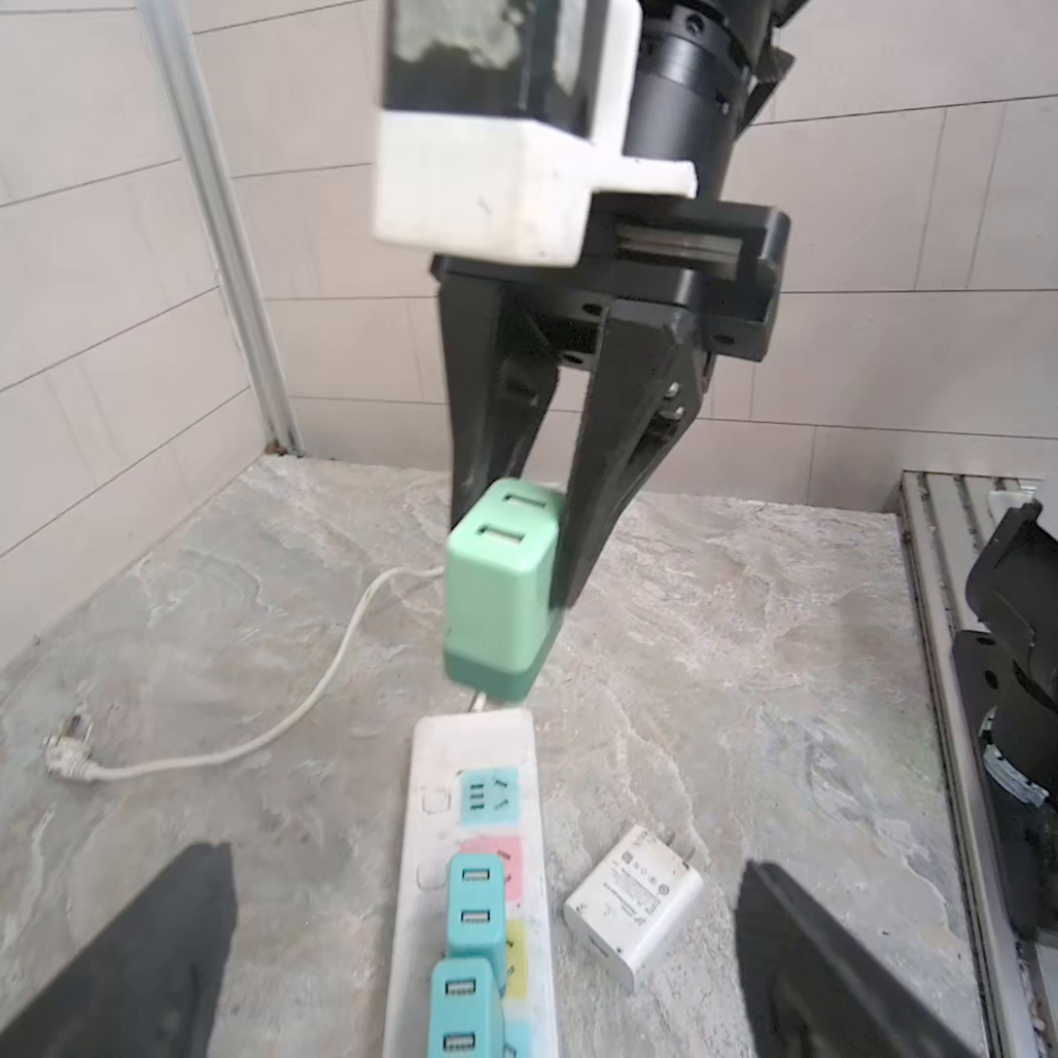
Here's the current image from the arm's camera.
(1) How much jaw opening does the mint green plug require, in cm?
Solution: About 2.8 centimetres
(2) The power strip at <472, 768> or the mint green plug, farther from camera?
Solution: The power strip
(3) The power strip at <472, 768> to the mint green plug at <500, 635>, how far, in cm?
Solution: About 26.5 centimetres
